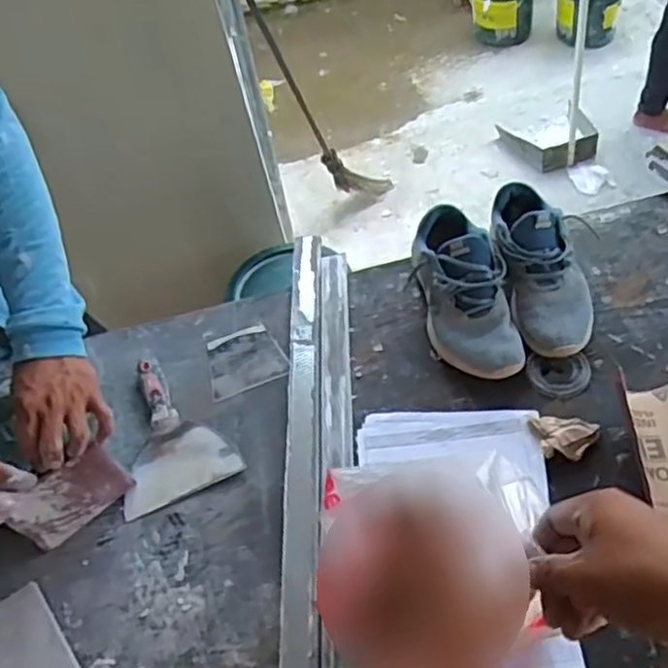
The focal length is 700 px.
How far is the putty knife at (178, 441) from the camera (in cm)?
86.8
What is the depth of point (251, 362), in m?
0.937
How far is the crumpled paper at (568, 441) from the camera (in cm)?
82.7
